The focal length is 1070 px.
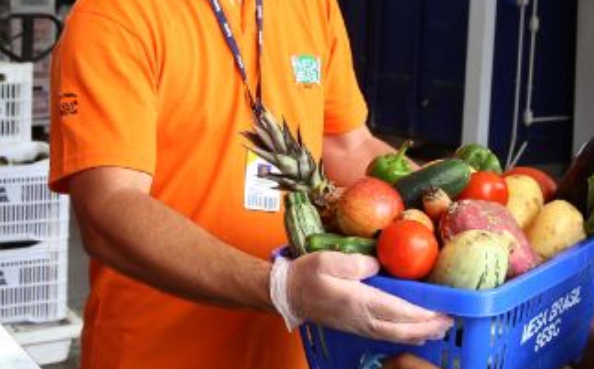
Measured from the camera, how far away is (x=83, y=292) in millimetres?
5909

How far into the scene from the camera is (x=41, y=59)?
8978 mm

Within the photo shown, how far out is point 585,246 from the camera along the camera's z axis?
63.8 inches

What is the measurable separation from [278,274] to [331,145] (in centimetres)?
84

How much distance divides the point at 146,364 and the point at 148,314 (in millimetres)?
91

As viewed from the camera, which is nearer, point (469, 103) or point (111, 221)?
point (111, 221)

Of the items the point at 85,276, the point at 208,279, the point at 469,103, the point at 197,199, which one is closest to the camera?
the point at 208,279

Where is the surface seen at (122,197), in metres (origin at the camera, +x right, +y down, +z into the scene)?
(-0.28, 0.02, 1.72)

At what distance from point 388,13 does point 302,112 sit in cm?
812

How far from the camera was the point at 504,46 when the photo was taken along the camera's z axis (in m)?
8.80

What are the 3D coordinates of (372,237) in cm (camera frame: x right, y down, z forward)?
(11, 7, 150)

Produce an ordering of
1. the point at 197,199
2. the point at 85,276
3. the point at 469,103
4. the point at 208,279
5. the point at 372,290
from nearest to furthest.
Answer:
1. the point at 372,290
2. the point at 208,279
3. the point at 197,199
4. the point at 85,276
5. the point at 469,103

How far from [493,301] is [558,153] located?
836cm

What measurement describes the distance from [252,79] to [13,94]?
3.26 m

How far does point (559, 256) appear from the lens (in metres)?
1.55

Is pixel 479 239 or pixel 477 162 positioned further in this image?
pixel 477 162

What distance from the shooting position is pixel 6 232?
4623 mm

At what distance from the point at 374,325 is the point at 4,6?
9197mm

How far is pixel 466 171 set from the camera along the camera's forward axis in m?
1.66

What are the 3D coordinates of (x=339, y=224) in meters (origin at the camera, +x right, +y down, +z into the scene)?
(0.06, 0.06, 1.55)

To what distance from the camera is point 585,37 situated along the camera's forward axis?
8.84m

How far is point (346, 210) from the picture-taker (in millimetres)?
1523

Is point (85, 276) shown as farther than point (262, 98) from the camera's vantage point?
Yes
